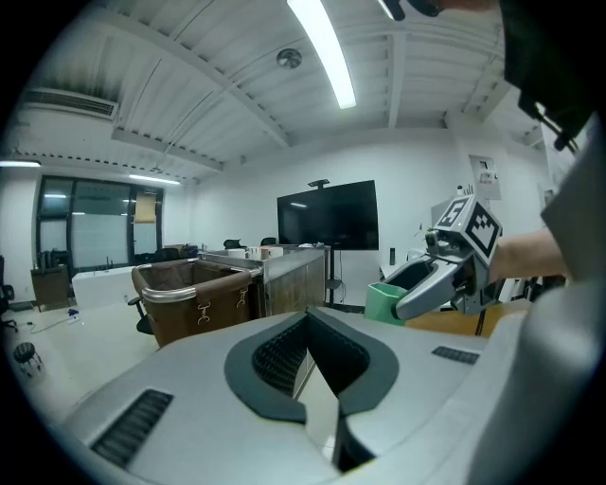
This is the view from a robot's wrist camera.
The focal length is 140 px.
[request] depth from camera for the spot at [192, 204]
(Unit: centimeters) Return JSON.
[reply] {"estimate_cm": 356.7}
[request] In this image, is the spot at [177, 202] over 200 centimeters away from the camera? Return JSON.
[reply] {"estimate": true}
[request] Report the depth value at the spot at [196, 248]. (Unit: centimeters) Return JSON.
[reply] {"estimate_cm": 314.3}
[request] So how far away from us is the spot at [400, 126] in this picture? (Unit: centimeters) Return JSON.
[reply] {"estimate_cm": 153.7}
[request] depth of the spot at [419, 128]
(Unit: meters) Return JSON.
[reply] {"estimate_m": 1.418}
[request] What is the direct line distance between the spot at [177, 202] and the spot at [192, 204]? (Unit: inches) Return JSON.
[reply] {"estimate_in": 17.8}
